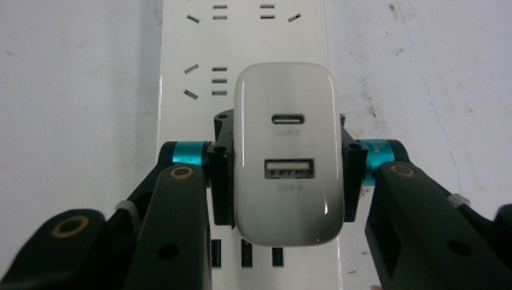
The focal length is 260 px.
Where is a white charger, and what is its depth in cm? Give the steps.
Position in the image: (288, 155)
Endpoints: (288, 63), (288, 245)
Apparent span = 245 − 63 = 182 px
Real span ≈ 6.0 cm
Depth = focal length × real span ÷ apparent span = 260 × 6.0 ÷ 182 = 8.6 cm
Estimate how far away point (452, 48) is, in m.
0.17
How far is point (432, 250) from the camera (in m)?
0.05
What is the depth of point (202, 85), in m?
0.13
